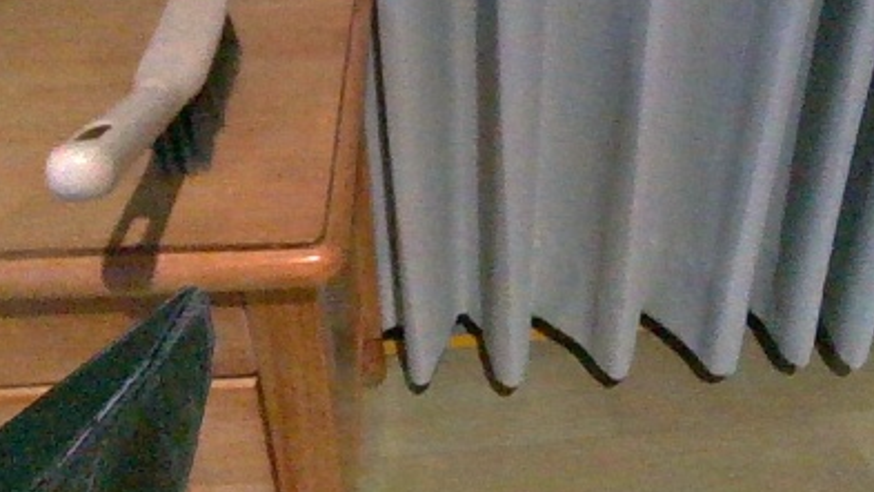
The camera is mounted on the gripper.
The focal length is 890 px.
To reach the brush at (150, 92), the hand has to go left.
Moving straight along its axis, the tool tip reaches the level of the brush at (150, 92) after 30 centimeters.
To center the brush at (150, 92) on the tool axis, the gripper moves 18 centimeters left and 13 centimeters down.
